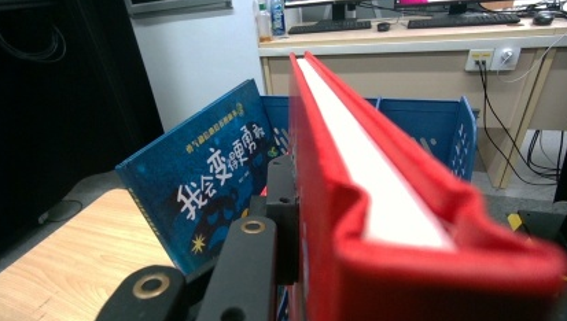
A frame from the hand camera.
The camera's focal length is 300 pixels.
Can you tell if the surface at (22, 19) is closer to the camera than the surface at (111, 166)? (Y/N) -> Y.
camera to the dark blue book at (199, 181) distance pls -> Roughly 0.28 metres.
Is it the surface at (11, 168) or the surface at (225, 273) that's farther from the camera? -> The surface at (11, 168).
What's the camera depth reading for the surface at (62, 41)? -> Roughly 1.39 metres.
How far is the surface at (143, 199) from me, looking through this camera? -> Roughly 0.23 metres.
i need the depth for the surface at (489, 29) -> Roughly 1.22 metres.
